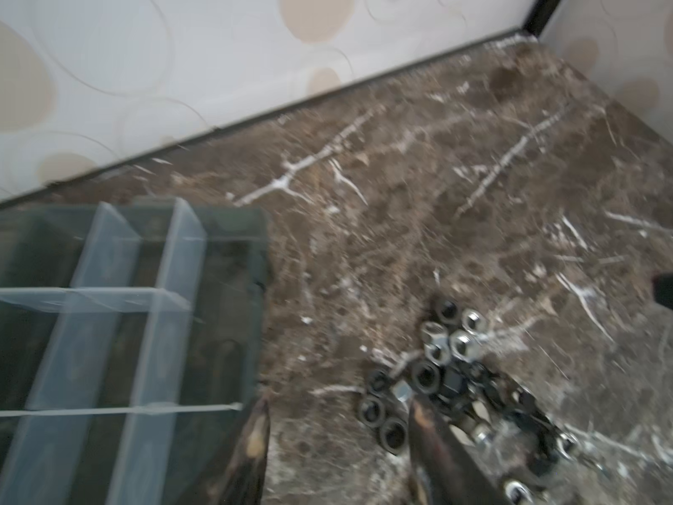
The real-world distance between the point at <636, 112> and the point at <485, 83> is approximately 27.0 centimetres.
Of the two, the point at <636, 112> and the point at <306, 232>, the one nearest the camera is the point at <306, 232>.
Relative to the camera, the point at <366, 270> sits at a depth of 28.4 centimetres.
